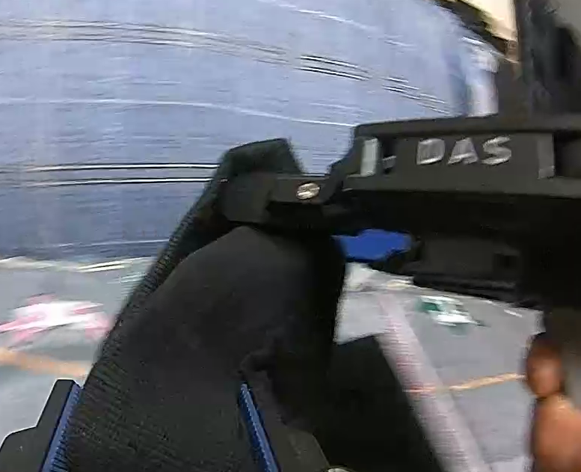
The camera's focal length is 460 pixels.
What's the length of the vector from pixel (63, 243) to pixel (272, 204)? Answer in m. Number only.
0.373
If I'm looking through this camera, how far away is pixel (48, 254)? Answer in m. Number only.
0.431
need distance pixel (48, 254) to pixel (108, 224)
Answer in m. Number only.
0.073
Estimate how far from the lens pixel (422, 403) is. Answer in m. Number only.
0.347
